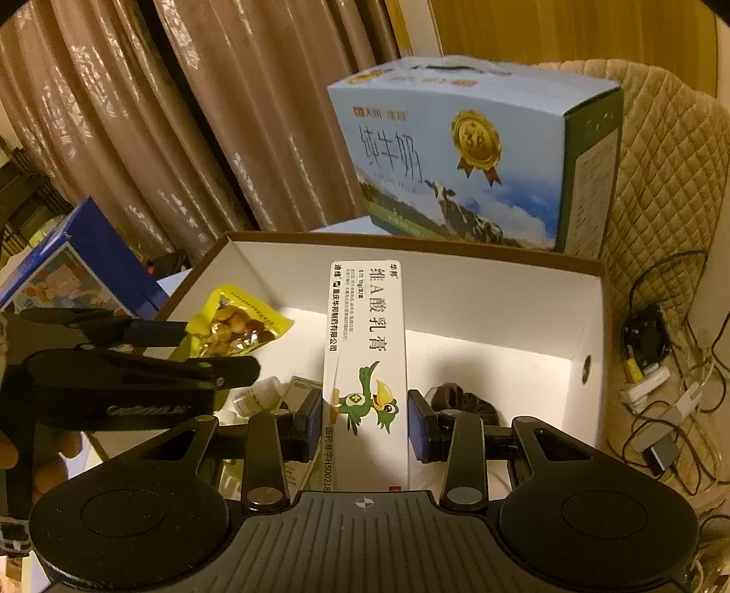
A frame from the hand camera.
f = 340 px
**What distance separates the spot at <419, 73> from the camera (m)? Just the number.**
0.253

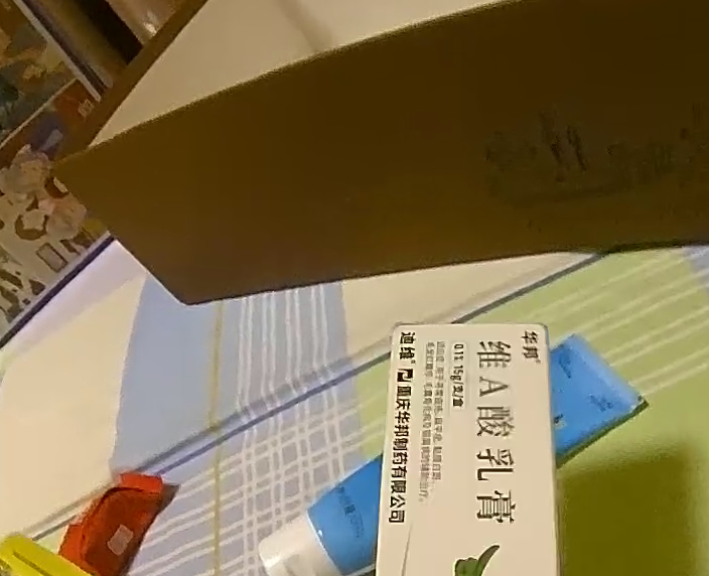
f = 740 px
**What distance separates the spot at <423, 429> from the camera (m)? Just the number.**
0.152

